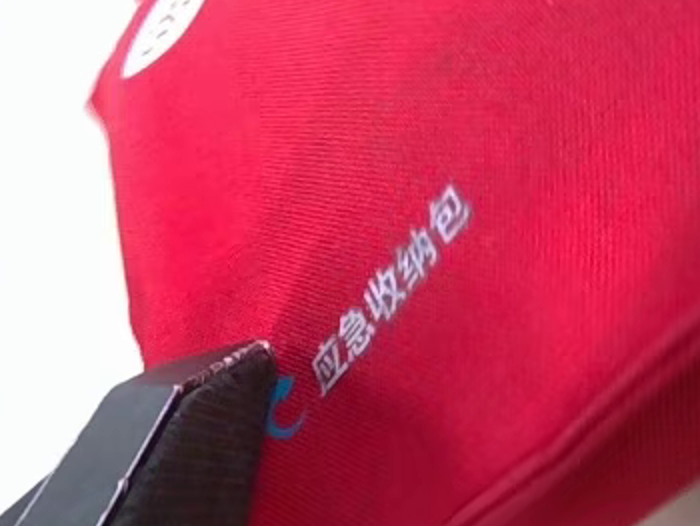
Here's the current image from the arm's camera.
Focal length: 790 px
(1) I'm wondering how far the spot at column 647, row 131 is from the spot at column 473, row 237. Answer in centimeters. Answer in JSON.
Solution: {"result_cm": 2.3}
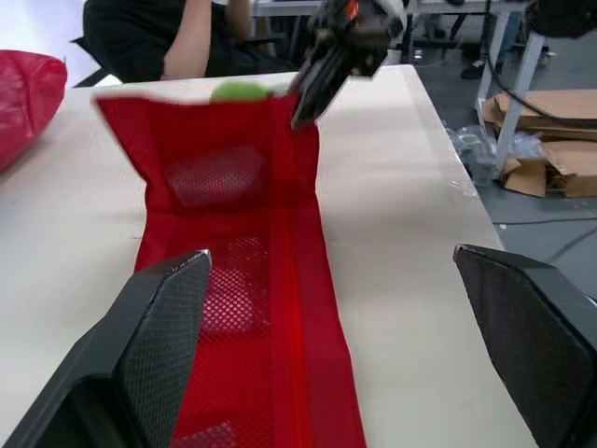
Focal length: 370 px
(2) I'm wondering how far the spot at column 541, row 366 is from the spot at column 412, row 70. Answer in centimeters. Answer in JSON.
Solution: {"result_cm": 62.1}
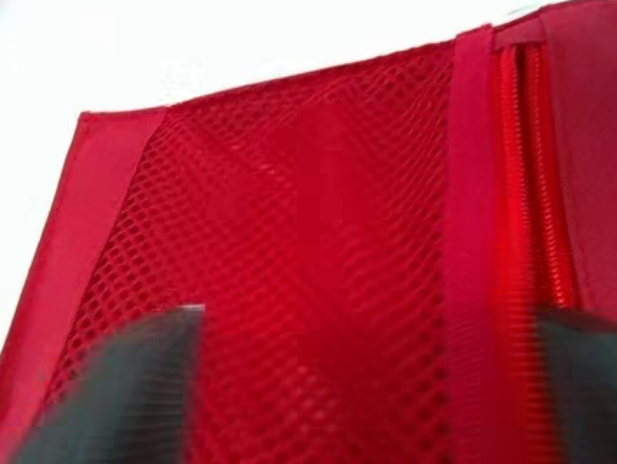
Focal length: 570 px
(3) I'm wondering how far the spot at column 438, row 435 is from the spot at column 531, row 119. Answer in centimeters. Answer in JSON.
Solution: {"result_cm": 7.2}
